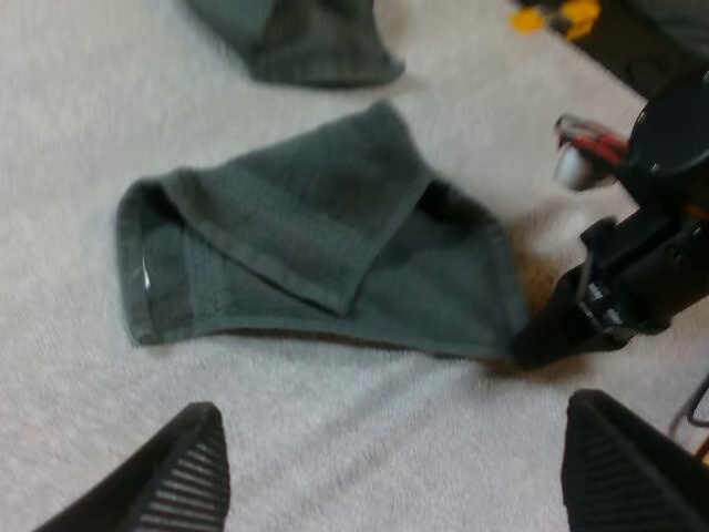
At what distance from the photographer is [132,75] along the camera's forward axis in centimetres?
53.4

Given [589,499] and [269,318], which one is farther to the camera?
[269,318]

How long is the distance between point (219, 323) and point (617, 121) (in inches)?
16.64

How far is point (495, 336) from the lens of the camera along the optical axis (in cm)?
46.8

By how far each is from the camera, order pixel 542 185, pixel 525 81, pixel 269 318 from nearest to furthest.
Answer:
pixel 269 318 → pixel 542 185 → pixel 525 81

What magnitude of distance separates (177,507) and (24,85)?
1.674 feet

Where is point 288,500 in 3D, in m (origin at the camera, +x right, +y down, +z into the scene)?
(-0.046, 0.125, 0.381)

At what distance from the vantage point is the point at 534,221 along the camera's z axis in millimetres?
540

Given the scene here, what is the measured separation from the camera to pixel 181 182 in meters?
0.455

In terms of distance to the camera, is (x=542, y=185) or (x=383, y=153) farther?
(x=542, y=185)

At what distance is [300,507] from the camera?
1.248ft

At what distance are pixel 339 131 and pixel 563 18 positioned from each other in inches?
14.45

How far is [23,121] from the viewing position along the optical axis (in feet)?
1.600

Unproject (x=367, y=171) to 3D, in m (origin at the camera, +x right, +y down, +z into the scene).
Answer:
(-0.002, -0.078, 0.489)

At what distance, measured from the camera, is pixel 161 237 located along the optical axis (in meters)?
0.455

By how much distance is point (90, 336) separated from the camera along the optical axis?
0.409 metres

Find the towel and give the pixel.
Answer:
(322, 245)
